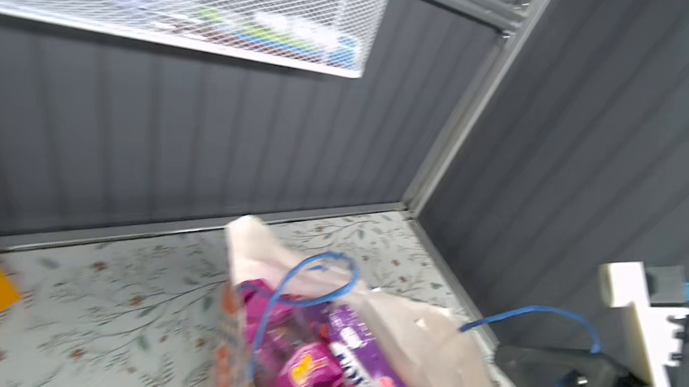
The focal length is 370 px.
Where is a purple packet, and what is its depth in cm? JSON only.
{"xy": [370, 373], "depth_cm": 40.8}
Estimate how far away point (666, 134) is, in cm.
55.2
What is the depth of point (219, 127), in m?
0.575
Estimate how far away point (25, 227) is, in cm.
53.7
